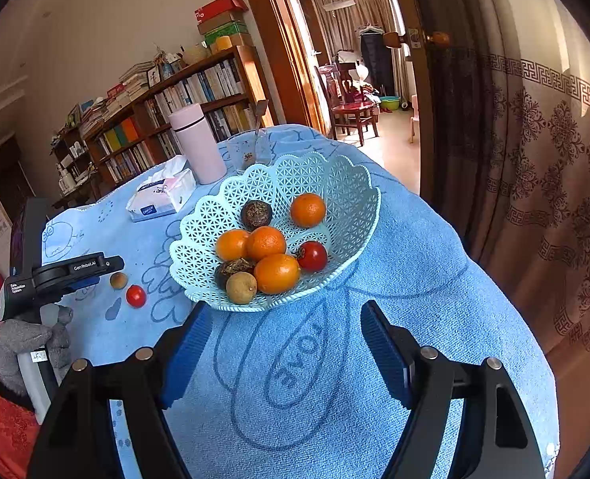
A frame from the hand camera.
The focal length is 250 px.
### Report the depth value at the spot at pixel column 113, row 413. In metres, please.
Around 0.14 m.

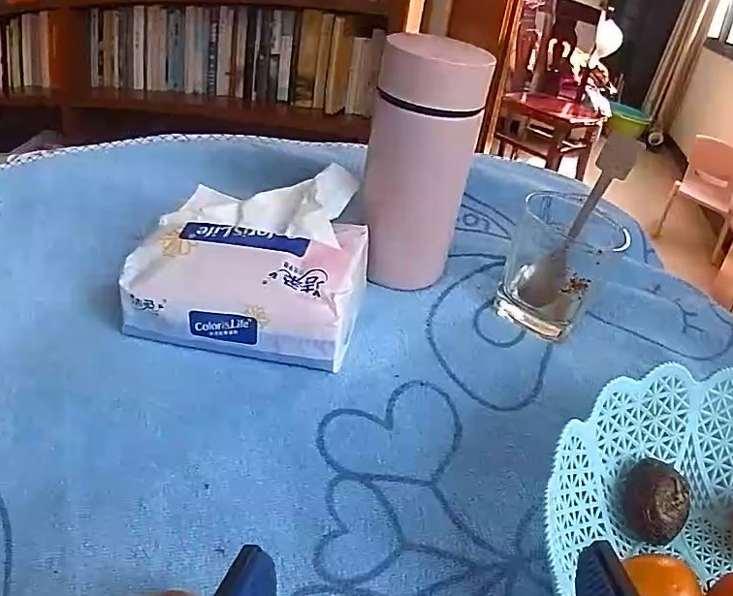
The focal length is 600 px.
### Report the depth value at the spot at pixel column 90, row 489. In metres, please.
Around 0.24 m.

